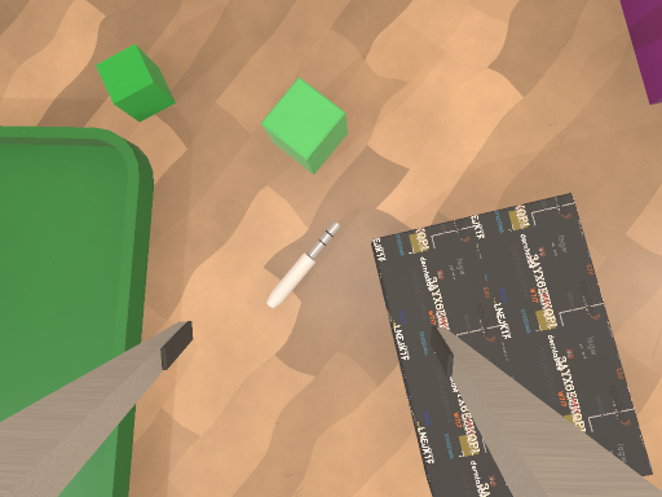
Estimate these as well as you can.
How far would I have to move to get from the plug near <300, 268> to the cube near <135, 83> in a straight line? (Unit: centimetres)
~16.2 cm

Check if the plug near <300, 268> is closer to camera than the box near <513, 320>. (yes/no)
No.

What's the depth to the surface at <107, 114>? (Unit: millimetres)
About 286 mm.

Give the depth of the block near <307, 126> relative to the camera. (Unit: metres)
Depth: 0.234 m.

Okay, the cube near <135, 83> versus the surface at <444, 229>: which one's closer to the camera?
It's the surface at <444, 229>.

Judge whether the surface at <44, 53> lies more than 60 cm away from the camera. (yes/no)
No.

